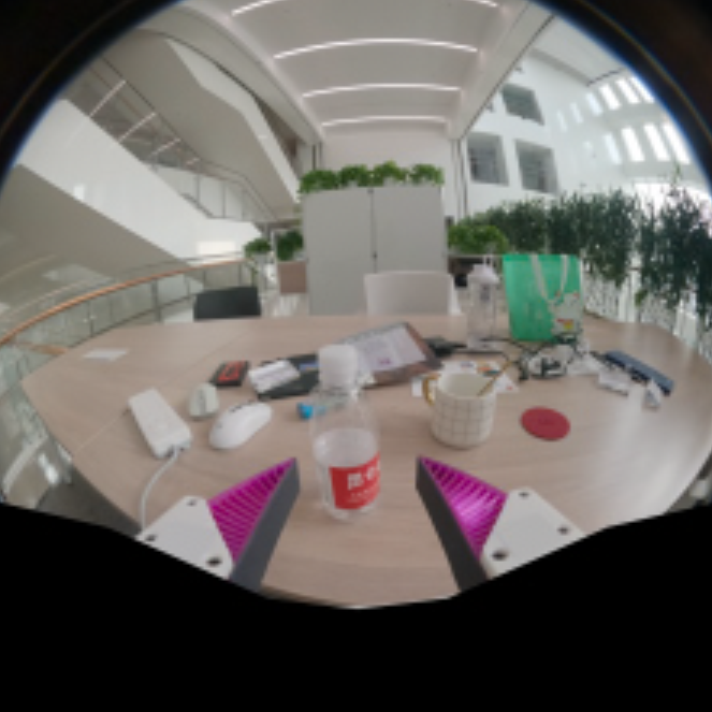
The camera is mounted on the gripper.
How far away from the viewer does the white box @ (159, 420) sit? I need it in cm. -> 37.3 centimetres
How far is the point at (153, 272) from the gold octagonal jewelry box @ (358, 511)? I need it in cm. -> can't see any gold octagonal jewelry box
